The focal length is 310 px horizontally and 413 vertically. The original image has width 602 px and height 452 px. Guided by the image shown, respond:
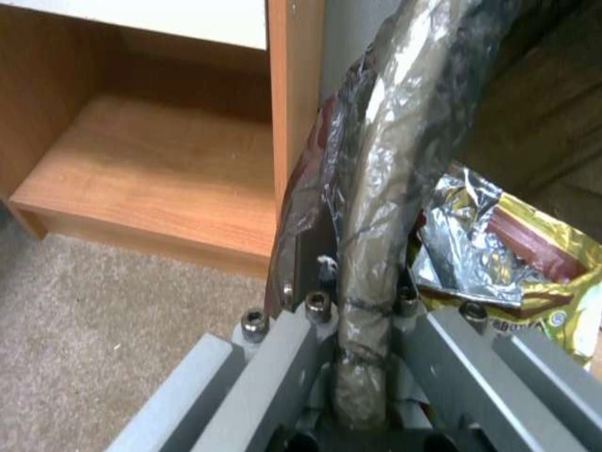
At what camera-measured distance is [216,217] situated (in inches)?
16.16

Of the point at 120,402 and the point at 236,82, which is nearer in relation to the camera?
the point at 120,402

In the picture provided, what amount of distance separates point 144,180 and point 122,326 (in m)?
0.151

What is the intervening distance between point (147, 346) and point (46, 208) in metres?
0.194

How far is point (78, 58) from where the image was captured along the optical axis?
47.7cm

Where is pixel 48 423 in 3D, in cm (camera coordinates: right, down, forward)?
(-28.7, 16.8, 34.5)

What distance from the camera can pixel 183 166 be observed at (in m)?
0.452

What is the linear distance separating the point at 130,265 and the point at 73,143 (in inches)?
6.48

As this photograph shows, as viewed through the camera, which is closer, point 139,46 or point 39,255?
point 39,255

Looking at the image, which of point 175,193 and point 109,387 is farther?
point 175,193

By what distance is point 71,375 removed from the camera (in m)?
0.371

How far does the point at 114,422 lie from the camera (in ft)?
1.145

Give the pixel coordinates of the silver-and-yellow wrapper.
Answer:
(502,252)

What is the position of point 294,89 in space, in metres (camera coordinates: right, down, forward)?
(-0.006, -0.096, 0.288)

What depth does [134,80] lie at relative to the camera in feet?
1.784

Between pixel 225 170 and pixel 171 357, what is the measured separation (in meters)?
0.204

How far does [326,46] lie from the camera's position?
547 mm

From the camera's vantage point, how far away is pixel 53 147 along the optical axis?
45.0cm
